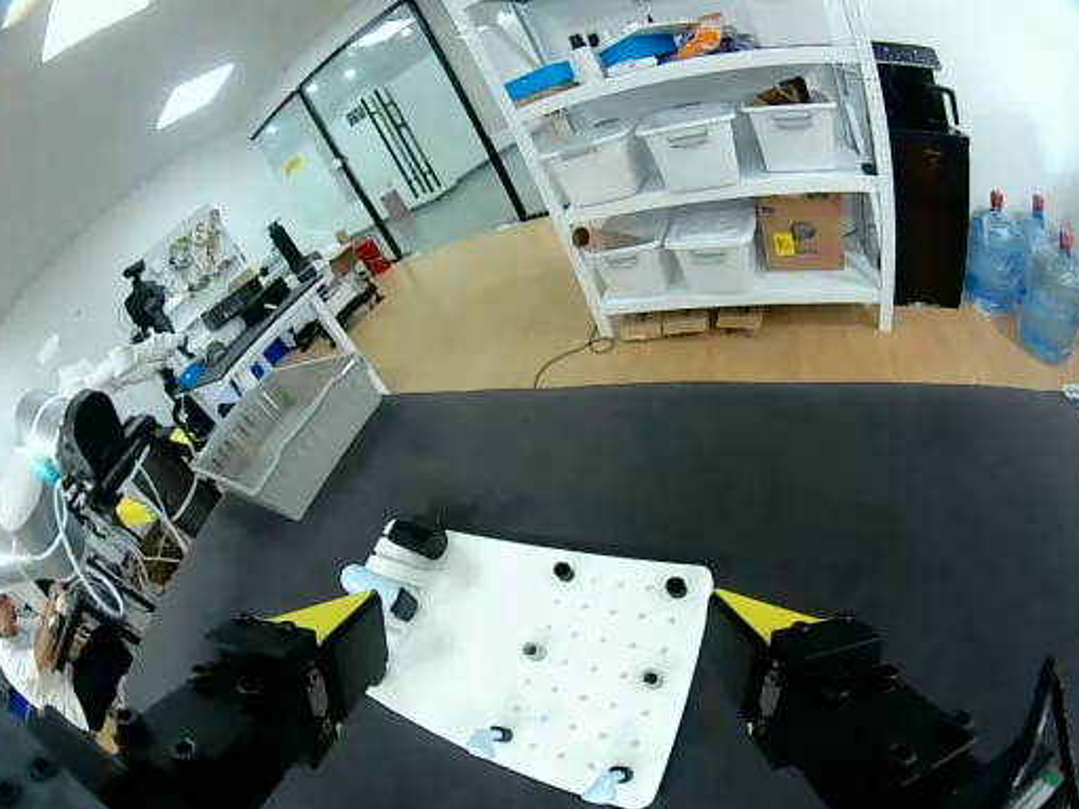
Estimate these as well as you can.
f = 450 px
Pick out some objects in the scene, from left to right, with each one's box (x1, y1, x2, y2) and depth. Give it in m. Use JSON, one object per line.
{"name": "gray plastic basket", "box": [194, 355, 380, 520], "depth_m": 0.665}
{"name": "white perforated board", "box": [365, 530, 714, 809], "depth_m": 0.254}
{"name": "blue tray", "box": [505, 61, 576, 101], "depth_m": 1.113}
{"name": "white storage bin", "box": [541, 120, 644, 207], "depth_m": 1.238}
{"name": "white metal shelf", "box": [564, 146, 878, 226], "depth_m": 0.969}
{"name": "white storage bin", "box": [585, 211, 676, 298], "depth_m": 1.553}
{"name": "white metal shelf", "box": [602, 247, 881, 317], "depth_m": 1.267}
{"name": "cardboard box", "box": [619, 313, 663, 342], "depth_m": 1.761}
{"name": "white storage bin", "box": [636, 101, 739, 192], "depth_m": 1.065}
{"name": "cardboard box", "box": [663, 308, 709, 336], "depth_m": 1.653}
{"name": "white storage bin", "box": [665, 201, 756, 294], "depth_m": 1.343}
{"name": "cardboard box", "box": [716, 306, 764, 332], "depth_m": 1.522}
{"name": "white storage bin", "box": [743, 91, 838, 171], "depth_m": 0.969}
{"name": "cardboard box", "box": [756, 194, 845, 270], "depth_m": 1.271}

